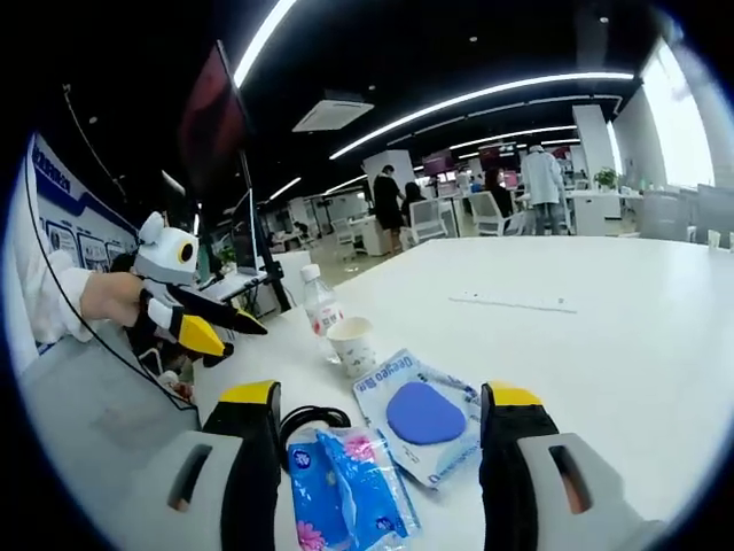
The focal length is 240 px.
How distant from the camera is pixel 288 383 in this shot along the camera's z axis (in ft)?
1.229

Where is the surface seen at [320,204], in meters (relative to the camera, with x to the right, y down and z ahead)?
(-1.341, -1.732, 5.319)

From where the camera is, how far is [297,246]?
17.338 feet

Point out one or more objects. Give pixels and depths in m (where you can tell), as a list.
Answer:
- cable (301,418)
- table (596,344)
- stand (276,272): 0.783 m
- tissue packet (344,488)

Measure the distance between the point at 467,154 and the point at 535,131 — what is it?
187.1cm

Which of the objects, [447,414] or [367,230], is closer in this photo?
[447,414]

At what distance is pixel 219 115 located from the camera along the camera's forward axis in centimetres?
43.4

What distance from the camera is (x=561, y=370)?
23.9cm

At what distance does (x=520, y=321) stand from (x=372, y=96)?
369.7 centimetres

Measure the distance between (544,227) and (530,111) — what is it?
3.718 metres

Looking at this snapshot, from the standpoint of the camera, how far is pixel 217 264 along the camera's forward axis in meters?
1.342

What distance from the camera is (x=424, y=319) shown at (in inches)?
19.10

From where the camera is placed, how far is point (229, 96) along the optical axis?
382mm

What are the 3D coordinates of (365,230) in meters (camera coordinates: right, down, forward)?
(-0.249, -0.944, 4.560)

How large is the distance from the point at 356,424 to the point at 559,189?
2751 mm

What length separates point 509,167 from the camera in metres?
2.667

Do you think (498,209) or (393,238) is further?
(393,238)

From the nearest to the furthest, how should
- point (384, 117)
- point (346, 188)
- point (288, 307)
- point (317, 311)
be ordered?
point (317, 311) < point (288, 307) < point (384, 117) < point (346, 188)
